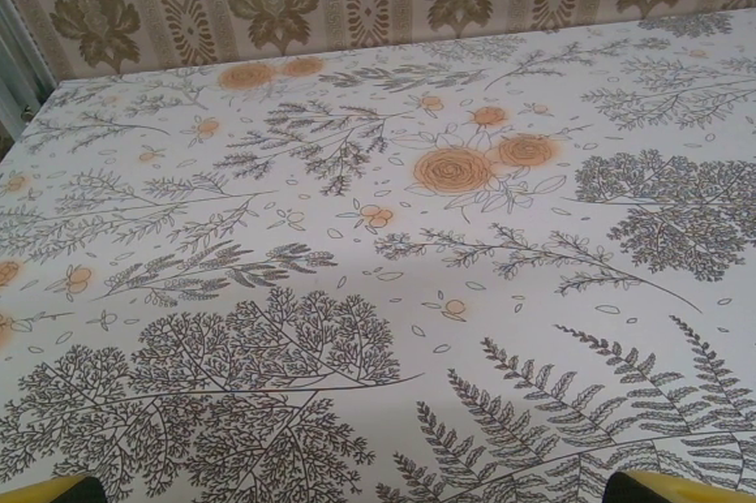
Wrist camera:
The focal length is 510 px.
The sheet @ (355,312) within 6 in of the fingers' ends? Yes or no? yes
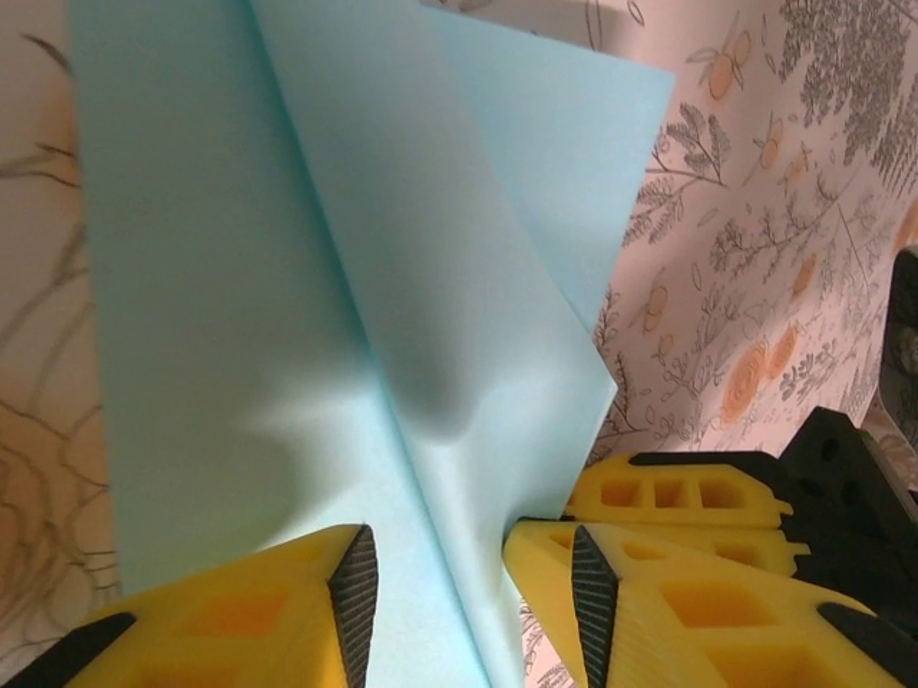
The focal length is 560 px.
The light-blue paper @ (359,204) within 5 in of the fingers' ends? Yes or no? yes
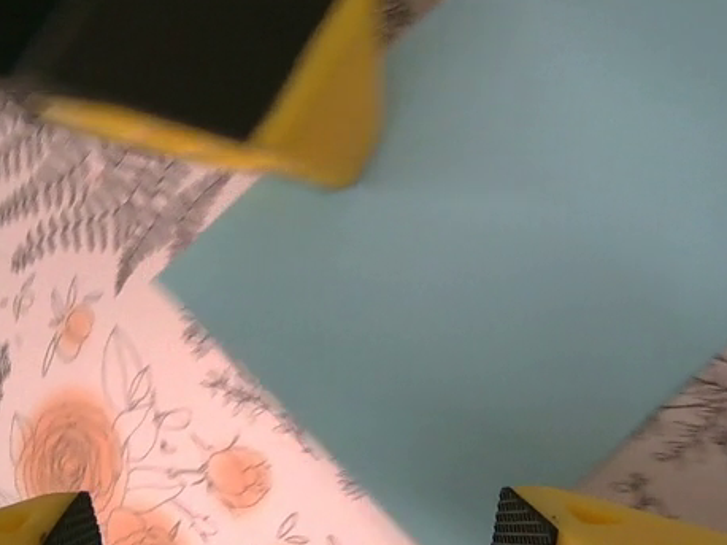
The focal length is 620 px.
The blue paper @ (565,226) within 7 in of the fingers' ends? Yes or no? yes
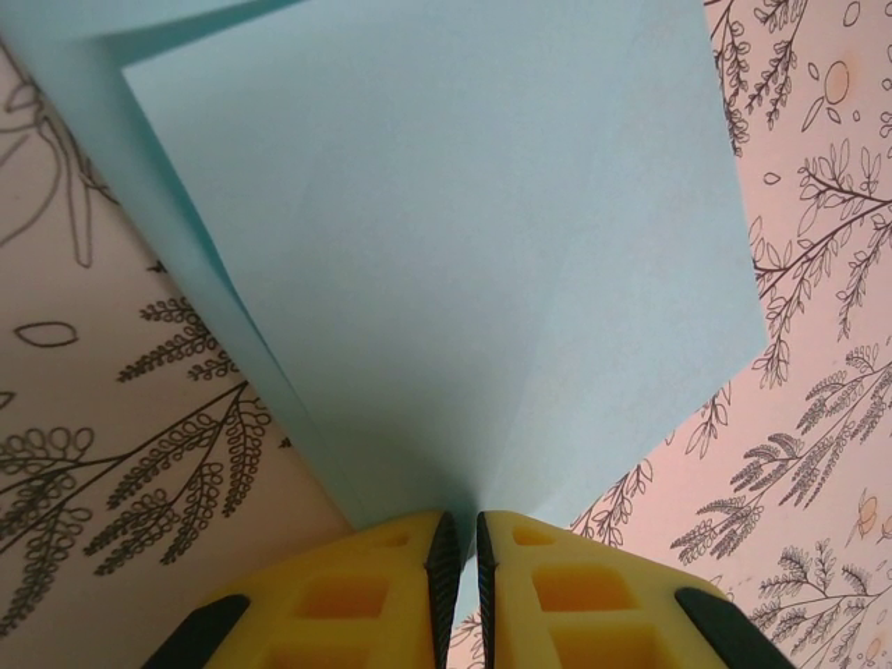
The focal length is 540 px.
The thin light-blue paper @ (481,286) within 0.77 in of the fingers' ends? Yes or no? no
